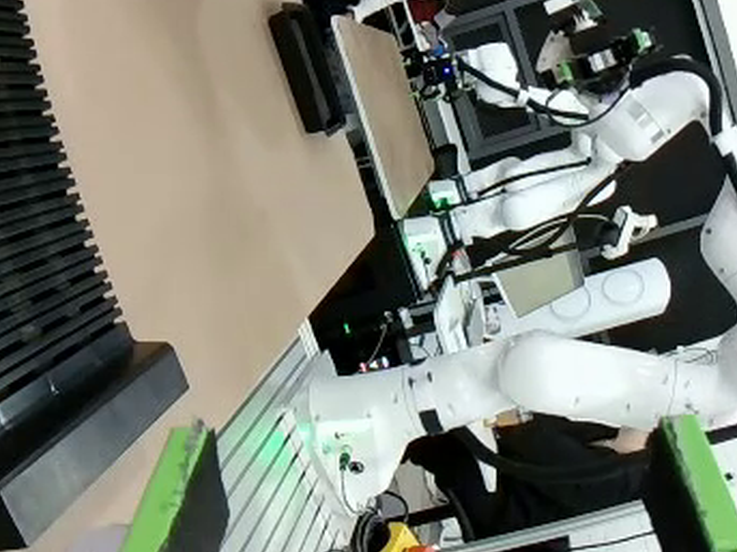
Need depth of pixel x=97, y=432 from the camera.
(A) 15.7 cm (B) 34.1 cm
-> B
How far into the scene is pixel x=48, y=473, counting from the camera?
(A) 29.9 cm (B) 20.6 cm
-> A
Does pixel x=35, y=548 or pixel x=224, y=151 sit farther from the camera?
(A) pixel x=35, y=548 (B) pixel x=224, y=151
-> B
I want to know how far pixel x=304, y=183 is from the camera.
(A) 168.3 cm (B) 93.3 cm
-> B
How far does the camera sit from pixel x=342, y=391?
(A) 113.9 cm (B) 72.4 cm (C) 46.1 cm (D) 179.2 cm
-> A
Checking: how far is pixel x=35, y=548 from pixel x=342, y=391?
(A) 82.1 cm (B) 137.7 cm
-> A
